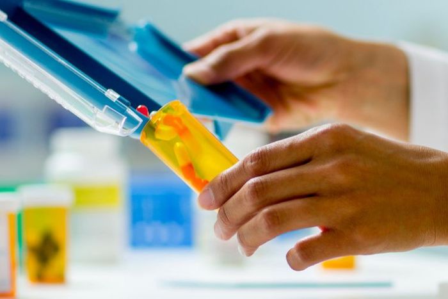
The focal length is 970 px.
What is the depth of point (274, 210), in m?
0.565
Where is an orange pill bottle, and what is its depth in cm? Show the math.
Location: (45, 231)
Opposite edges: (45, 185), (47, 282)
Apparent span = sqrt((47 - 45)**2 + (282 - 185)**2) = 97 px
True span ~ 7.6 cm
Depth = focal length * true span / apparent span = 970 * 7.6 / 97 = 76.0 cm
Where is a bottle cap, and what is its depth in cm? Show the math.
Location: (46, 195)
Opposite edges: (20, 194), (72, 196)
Apparent span = sqrt((72 - 20)**2 + (196 - 194)**2) = 52 px
True span ~ 4.1 cm
Depth = focal length * true span / apparent span = 970 * 4.1 / 52 = 76.5 cm
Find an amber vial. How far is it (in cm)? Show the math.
Location: (186, 145)
Opposite edges: (152, 114), (218, 173)
Apparent span = sqrt((218 - 152)**2 + (173 - 114)**2) = 89 px
True span ~ 5.3 cm
Depth = focal length * true span / apparent span = 970 * 5.3 / 89 = 57.8 cm
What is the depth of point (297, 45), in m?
0.830
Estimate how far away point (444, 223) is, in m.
0.581
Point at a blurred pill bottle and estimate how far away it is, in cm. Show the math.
Location: (91, 191)
Opposite edges: (79, 128), (105, 261)
Apparent span = sqrt((105 - 79)**2 + (261 - 128)**2) = 136 px
True span ~ 12.1 cm
Depth = focal length * true span / apparent span = 970 * 12.1 / 136 = 86.3 cm
